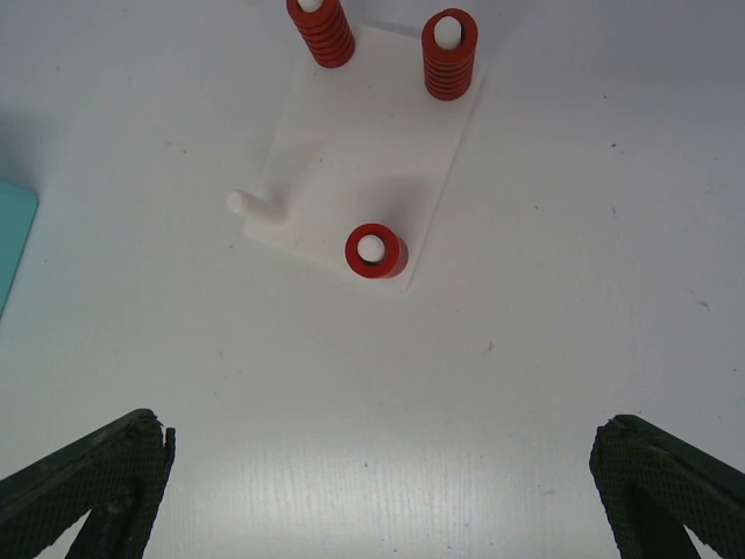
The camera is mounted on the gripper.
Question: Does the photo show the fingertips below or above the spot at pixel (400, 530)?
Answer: Above

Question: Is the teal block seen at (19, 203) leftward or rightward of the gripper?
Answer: Left

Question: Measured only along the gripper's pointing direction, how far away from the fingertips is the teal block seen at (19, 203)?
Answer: 26.0 cm

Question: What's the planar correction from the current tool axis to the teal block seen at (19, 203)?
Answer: Left by 26.9 cm and down by 2.6 cm

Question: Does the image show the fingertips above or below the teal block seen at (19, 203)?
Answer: Below

